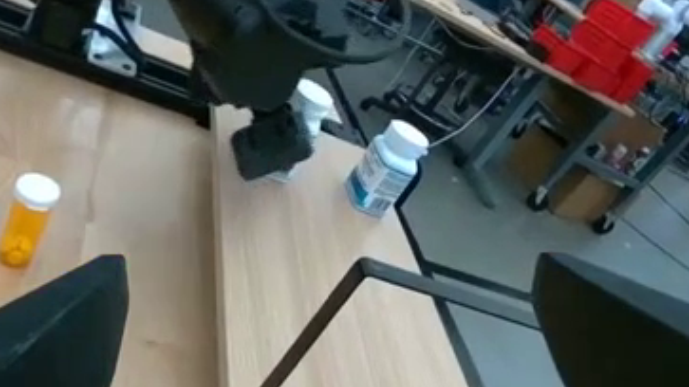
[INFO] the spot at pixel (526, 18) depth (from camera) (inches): 140.8
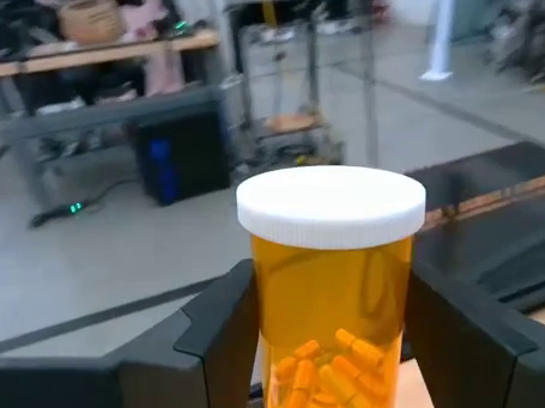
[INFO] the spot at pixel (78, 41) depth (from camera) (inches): 77.0
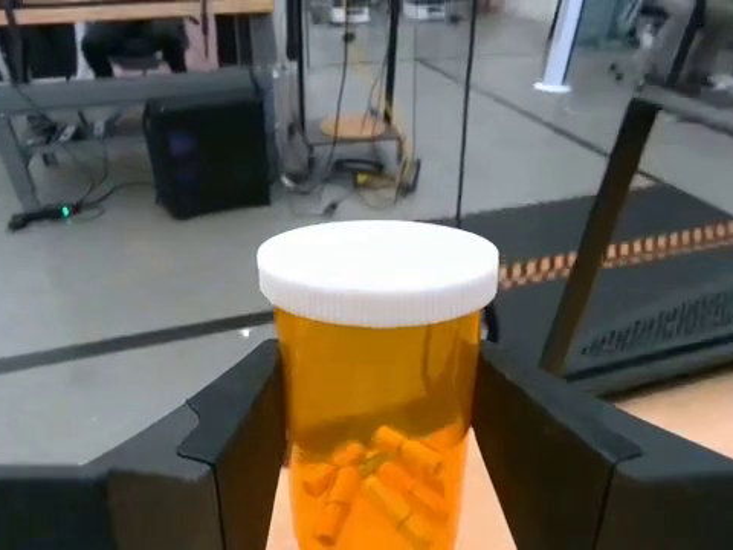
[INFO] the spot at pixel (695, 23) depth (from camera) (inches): 143.7
